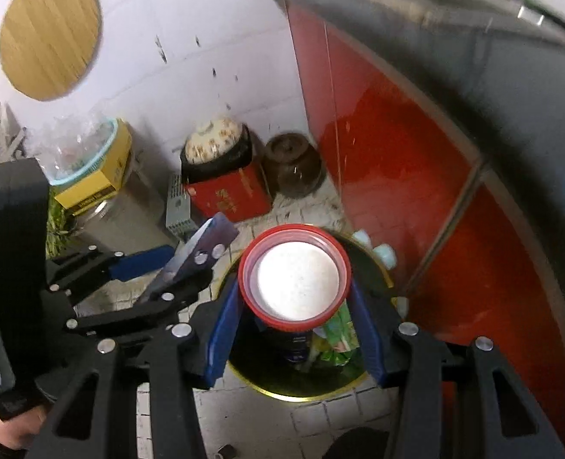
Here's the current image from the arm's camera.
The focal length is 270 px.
(1) As seen in the photo, which lies farther from the camera: point (438,350) or point (459,173)? Use a full sentence.
Solution: Of point (438,350) and point (459,173), the more distant from the viewpoint is point (459,173).
(2) If I drew a straight line from point (489,383) to point (185,205), how long would it be? Use a full sentence.
Solution: Point (489,383) and point (185,205) are 0.995 m apart.
(3) Give the depth of point (132,246) relative to the camera. Use a full sentence.
Solution: Point (132,246) lies at roughly 0.871 m from the camera.
(4) Which object has the greater depth, point (489,383) or point (280,205)? Use a full sentence.
Solution: As for point (489,383) and point (280,205), the farther away is point (280,205).
(5) What's the range from the camera to point (185,205)? Use a full sentence.
Solution: The depth at point (185,205) is 0.939 m.
(6) Please report the distance between the lens and point (423,88). Use a full sentence.
Solution: The z-distance from the camera to point (423,88) is 0.135 m.
